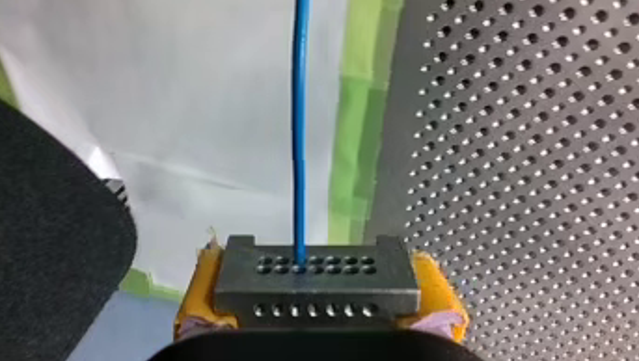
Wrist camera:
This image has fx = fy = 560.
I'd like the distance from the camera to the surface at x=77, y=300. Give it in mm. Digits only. 617
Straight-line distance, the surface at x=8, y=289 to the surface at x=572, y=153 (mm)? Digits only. 539
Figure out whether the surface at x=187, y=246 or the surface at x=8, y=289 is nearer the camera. surface at x=8, y=289
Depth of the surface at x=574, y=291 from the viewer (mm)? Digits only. 525
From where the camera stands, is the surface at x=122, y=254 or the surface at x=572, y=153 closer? surface at x=572, y=153
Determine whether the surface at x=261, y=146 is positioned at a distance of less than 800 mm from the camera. Yes
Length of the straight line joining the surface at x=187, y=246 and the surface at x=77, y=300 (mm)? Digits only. 135
